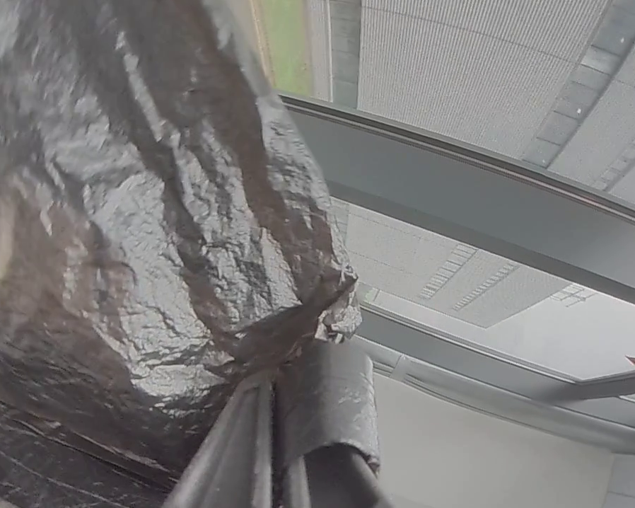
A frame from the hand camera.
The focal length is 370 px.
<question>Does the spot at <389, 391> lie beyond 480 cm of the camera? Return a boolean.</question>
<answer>False</answer>
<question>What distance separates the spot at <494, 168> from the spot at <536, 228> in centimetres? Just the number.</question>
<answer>14.6</answer>
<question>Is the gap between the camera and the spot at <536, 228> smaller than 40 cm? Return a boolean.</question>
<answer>False</answer>
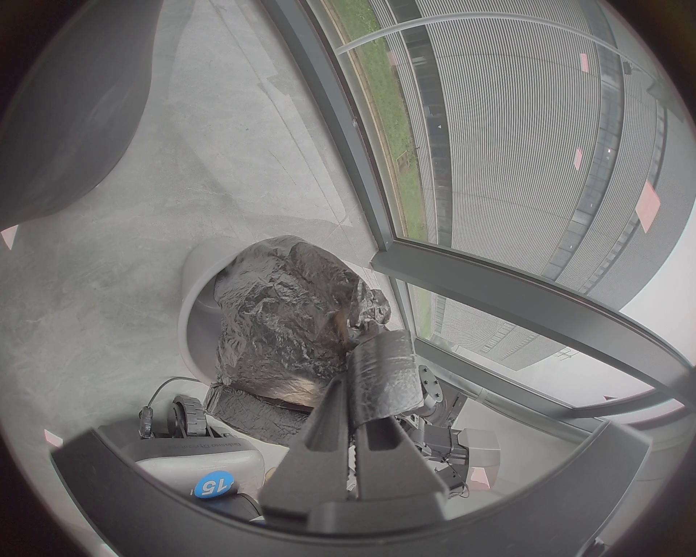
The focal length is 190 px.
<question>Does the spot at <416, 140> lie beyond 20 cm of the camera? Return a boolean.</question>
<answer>True</answer>
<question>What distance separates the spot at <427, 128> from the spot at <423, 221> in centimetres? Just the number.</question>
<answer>32.9</answer>
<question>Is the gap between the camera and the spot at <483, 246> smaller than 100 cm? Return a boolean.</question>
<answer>True</answer>
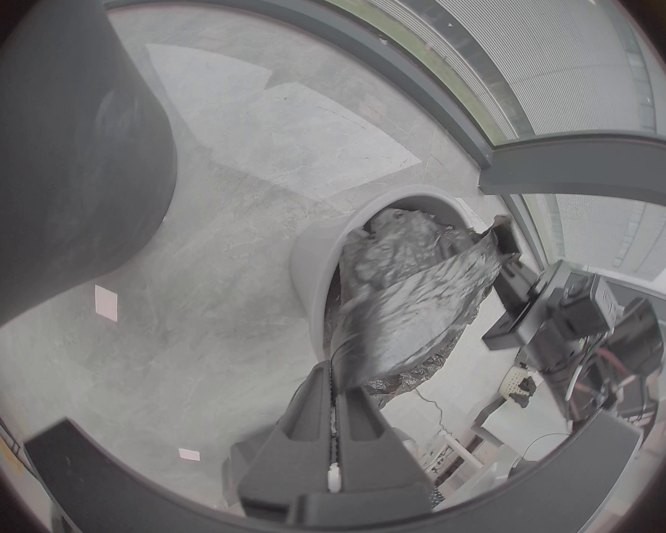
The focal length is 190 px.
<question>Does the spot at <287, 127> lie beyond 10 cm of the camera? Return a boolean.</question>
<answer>True</answer>
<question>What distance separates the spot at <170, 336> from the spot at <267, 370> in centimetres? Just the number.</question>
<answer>21.5</answer>
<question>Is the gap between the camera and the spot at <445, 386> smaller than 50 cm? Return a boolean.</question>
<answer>False</answer>
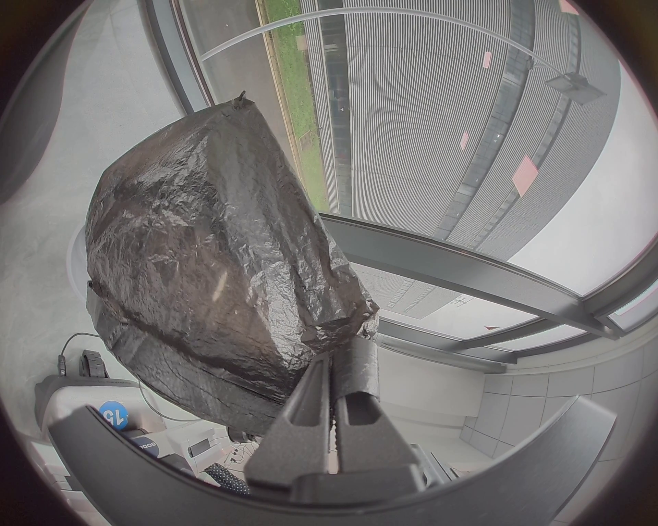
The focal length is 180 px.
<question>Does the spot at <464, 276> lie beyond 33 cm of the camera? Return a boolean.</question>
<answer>True</answer>
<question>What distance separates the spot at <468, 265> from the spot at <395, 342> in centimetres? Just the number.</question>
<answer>174.7</answer>
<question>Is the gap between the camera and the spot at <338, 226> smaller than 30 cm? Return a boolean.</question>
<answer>False</answer>
